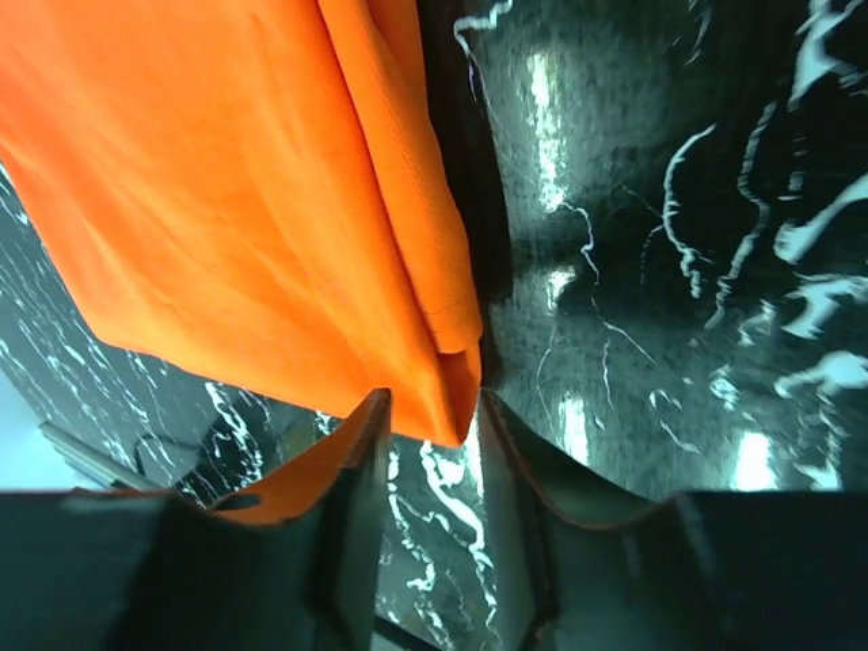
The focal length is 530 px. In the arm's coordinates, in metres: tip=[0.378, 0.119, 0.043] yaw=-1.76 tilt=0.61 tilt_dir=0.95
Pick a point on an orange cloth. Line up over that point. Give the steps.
Orange cloth: pixel (224, 163)
Where the gripper would land: (472, 357)
Error right in the image ~ -0.082 m
Error up in the image ~ 0.050 m
Image right, in the arm's axes = (cos(yaw), sin(yaw)) = (cos(-1.76), sin(-1.76)) = (-0.188, -0.982)
Image up, in the arm's axes = (-sin(yaw), cos(yaw)) = (0.982, -0.188)
Move = error right * image right + error up * image up = -0.082 * (-0.188, -0.982) + 0.050 * (0.982, -0.188) = (0.065, 0.071) m
Target = tip + move = (0.378, 0.119) + (0.065, 0.071) = (0.443, 0.190) m
Distance to move = sqrt(0.065**2 + 0.071**2) = 0.096 m
Lined up before the move (within 0.02 m)? 0.096 >= 0.02, so no
